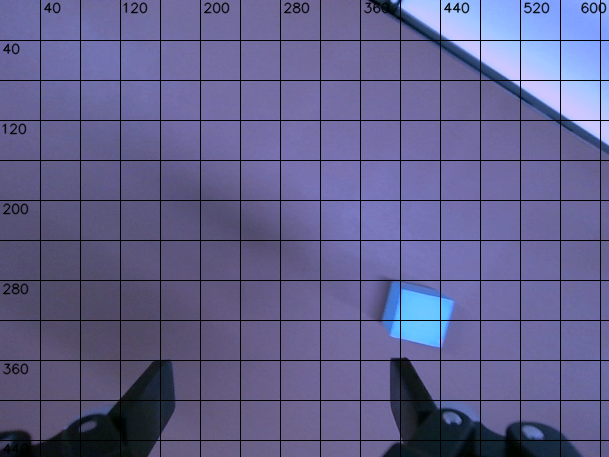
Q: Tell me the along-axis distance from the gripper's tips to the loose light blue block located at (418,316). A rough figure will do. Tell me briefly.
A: Estimated 10 inches.
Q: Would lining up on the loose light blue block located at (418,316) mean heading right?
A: yes
